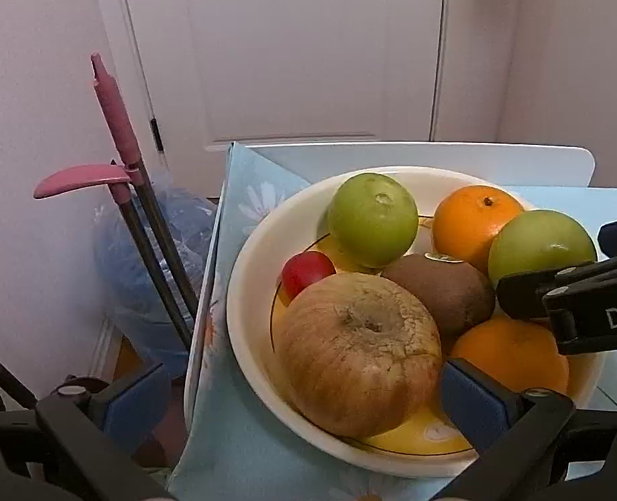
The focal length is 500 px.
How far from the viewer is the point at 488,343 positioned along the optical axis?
209mm

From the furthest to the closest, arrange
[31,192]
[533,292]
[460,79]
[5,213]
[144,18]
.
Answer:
1. [460,79]
2. [144,18]
3. [31,192]
4. [5,213]
5. [533,292]

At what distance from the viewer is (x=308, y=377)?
0.19 metres

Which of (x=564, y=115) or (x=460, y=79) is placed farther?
(x=460, y=79)

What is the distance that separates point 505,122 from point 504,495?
53.99 inches

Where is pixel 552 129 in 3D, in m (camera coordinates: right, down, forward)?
(0.534, -0.266, 0.977)

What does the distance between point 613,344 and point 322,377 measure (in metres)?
0.11

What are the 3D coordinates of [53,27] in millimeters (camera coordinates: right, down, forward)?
(-520, -459, 850)

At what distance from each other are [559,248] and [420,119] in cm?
118.4

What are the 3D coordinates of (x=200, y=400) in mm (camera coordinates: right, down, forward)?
(-49, 68, 217)

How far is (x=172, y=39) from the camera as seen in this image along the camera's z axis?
1.14 meters

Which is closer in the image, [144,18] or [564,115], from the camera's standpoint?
[564,115]

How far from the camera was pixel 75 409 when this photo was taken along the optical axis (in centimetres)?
9.0

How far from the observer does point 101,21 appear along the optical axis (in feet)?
3.49

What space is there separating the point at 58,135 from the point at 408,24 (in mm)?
843

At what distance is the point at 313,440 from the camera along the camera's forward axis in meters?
0.20

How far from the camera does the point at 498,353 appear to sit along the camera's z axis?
0.20m

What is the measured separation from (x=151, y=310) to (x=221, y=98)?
2.115 ft

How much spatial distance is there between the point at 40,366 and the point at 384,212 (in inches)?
32.12

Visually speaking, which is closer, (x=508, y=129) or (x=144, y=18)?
(x=144, y=18)

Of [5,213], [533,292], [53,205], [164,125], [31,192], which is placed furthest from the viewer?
[164,125]

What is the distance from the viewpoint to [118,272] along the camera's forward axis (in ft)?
2.92

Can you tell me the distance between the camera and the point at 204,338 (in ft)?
0.77
